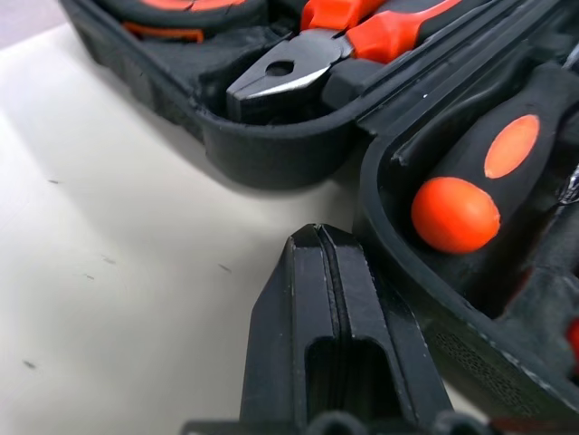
For this image, is the camera closer to the point at (367, 32) or not, when compared with the point at (459, 226)?
Answer:
No.
Where along the depth axis is the point at (363, 391), counting from the camera? Answer in cm.
Answer:
6.1 cm.
Quick one: depth of the point at (114, 38)? Answer in cm.
Answer:
10.7 cm.
What's the as-the-crow-flies distance from the point at (459, 226) to the point at (367, 32)? Answer in cm.
Answer:
6.9 cm.
From the camera, how far is the point at (378, 135)? Answer in cm.
Answer:
8.7 cm.
